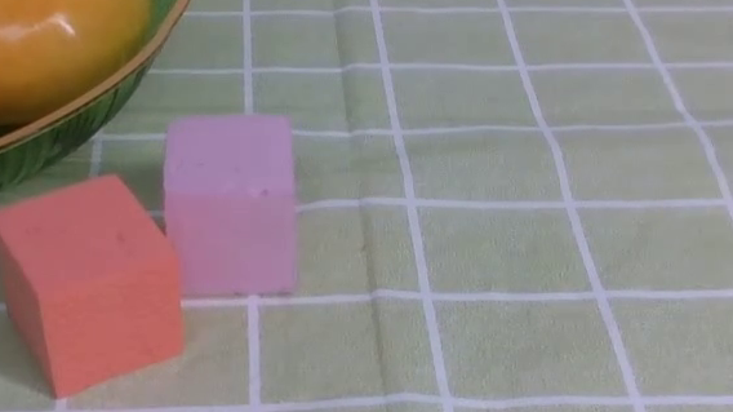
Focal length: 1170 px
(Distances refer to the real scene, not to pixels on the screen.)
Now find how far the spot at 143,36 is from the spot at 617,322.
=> 164 mm.
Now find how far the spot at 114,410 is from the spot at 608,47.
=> 236 mm.
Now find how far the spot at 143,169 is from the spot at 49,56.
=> 46 mm.
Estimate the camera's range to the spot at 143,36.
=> 359 mm.
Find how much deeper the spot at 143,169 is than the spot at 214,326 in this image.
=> 53 mm.
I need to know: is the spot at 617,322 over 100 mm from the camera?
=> Yep.
